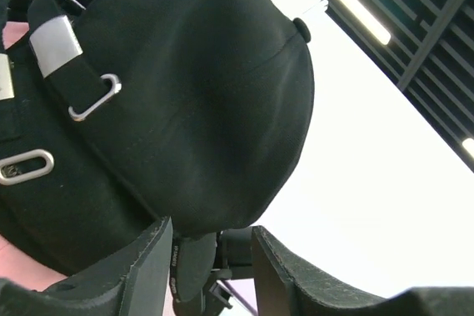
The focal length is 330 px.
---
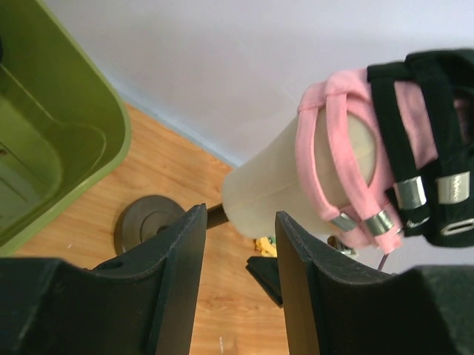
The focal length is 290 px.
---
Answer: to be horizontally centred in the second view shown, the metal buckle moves left.
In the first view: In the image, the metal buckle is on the left.
